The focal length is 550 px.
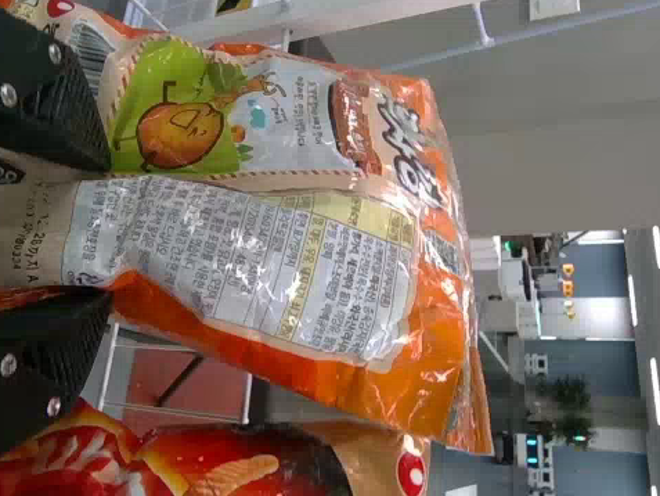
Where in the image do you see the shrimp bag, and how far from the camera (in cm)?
(252, 495), 15.4 cm

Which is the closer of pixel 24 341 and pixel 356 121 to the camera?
pixel 24 341

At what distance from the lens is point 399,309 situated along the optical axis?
0.16 meters

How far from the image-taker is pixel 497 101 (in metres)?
1.38

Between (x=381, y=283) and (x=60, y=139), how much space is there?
0.318 feet

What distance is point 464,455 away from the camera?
5918mm

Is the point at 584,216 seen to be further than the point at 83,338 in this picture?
Yes

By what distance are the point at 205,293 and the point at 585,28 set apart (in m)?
1.44

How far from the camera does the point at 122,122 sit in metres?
0.17

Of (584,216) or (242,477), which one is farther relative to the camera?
(584,216)

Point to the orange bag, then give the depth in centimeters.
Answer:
[266, 245], 15.3 centimeters

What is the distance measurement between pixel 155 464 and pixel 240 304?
0.168 feet

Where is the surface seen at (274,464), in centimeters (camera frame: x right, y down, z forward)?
(-1.6, 6.4, 16.3)

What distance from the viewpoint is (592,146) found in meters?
1.42

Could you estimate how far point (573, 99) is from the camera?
131.3 cm

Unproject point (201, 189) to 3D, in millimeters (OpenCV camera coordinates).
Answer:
(-37, -17, 156)

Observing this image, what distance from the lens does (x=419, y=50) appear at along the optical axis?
4.729ft

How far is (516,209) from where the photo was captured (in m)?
1.75

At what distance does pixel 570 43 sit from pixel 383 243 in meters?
1.38
